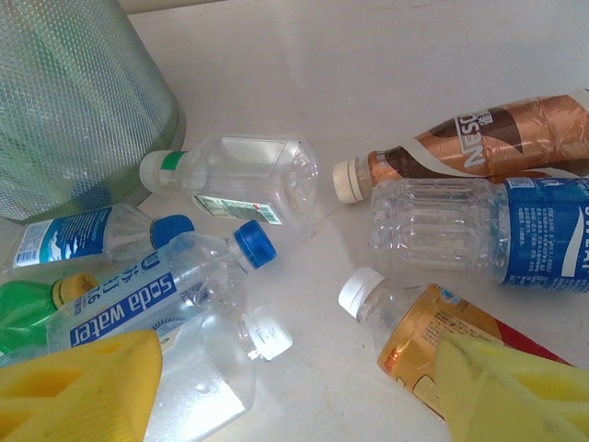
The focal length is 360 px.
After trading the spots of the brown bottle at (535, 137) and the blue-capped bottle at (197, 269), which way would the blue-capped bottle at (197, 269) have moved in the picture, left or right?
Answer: right
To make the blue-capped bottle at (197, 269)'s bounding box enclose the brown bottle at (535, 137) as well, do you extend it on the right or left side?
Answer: right
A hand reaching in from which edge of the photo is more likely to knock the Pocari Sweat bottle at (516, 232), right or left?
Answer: right
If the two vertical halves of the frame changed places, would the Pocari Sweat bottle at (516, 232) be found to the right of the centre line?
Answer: no
